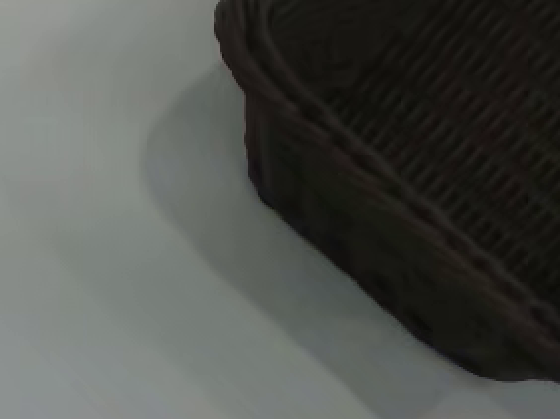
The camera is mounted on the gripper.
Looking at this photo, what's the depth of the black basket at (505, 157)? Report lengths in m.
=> 0.501 m
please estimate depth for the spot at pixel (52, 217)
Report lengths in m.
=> 0.463 m
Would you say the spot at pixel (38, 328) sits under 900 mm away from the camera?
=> yes
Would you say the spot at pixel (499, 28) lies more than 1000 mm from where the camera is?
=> no
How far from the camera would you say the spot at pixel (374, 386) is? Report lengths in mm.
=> 459 mm
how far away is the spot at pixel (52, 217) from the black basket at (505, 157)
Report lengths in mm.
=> 181 mm
